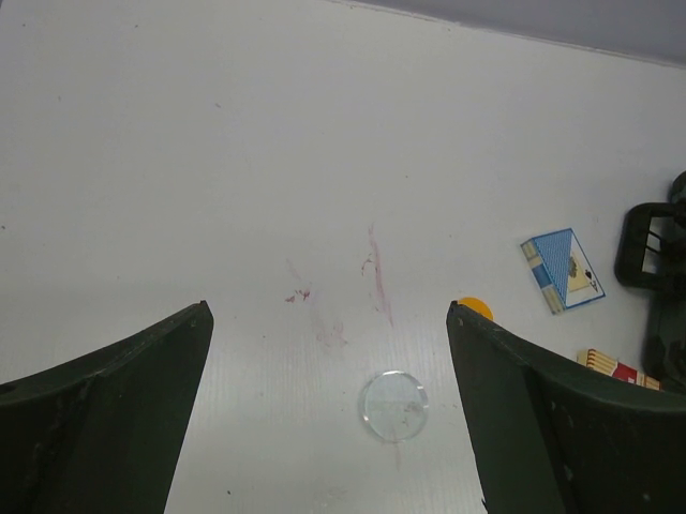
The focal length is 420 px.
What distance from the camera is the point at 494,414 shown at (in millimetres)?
103

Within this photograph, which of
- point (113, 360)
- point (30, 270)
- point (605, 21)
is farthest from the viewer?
point (605, 21)

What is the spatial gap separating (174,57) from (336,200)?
0.827 ft

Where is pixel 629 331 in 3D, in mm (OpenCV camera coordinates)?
(340, 83, 497)

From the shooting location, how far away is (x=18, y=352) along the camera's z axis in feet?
1.102

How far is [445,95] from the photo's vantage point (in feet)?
1.851

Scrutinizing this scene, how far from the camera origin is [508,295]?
473 millimetres

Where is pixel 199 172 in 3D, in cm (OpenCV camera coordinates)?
(-15.1, -9.3, 43.3)

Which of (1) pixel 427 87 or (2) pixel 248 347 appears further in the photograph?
(1) pixel 427 87

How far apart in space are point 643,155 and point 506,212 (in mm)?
290

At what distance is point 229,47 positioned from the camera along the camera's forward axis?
503 millimetres

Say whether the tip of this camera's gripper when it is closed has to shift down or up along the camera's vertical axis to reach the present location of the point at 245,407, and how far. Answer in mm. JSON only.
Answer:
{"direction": "down", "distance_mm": 107}

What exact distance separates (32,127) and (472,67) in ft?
1.789

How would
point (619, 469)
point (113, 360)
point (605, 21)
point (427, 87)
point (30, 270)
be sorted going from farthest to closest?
point (605, 21)
point (427, 87)
point (30, 270)
point (113, 360)
point (619, 469)

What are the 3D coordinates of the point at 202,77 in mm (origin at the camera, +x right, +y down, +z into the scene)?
(-165, -212, 478)

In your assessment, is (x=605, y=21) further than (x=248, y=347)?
Yes

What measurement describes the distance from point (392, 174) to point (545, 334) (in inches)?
9.87

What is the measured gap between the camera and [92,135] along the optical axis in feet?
1.377

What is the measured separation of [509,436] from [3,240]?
17.16 inches

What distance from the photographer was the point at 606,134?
0.620m

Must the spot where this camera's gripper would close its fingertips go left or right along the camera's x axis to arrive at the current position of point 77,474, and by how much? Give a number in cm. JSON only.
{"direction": "left", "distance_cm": 4.3}

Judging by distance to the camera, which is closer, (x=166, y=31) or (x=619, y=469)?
(x=619, y=469)

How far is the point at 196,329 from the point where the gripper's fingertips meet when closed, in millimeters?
44

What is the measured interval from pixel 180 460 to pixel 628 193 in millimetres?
641

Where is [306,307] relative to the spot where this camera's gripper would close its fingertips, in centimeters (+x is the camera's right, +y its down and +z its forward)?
(-3.2, 2.6, 26.0)

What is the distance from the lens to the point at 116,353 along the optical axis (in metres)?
0.097

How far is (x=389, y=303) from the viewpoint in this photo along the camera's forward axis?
43.2cm
